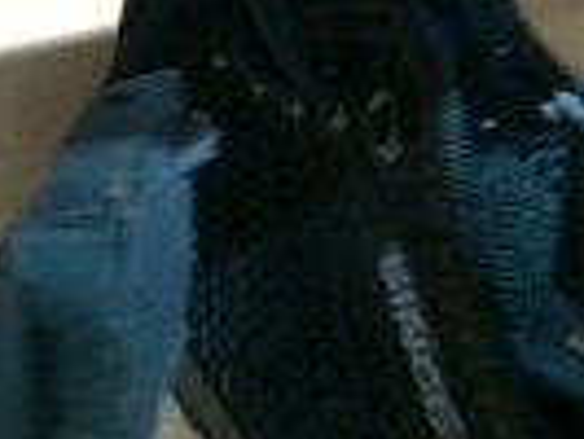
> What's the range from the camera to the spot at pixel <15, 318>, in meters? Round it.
approx. 0.07 m
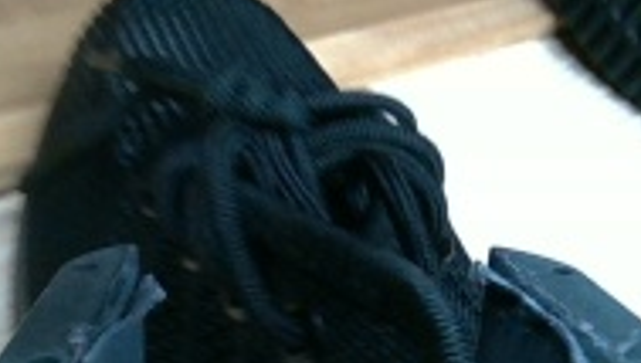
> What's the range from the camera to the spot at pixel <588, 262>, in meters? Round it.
approx. 0.26 m
